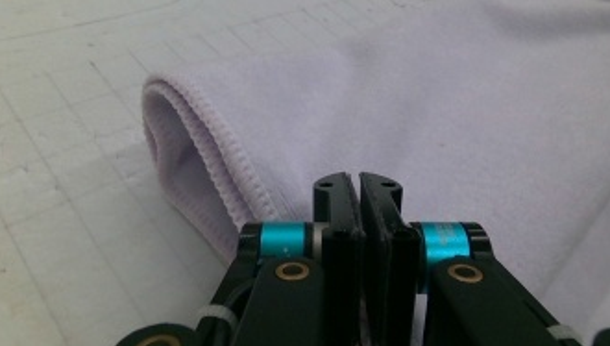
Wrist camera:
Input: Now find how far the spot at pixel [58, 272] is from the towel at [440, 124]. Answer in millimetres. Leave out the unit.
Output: 164
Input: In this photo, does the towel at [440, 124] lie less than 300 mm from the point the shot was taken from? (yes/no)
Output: Yes.
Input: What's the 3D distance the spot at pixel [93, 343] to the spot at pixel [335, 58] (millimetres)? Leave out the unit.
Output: 155
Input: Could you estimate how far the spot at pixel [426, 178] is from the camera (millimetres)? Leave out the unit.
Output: 164
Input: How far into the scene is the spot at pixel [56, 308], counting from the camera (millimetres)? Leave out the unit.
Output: 123
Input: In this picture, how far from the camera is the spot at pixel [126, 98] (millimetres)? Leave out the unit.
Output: 186
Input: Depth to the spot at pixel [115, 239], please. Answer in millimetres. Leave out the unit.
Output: 141
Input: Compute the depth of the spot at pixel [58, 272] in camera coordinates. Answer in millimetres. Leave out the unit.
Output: 130
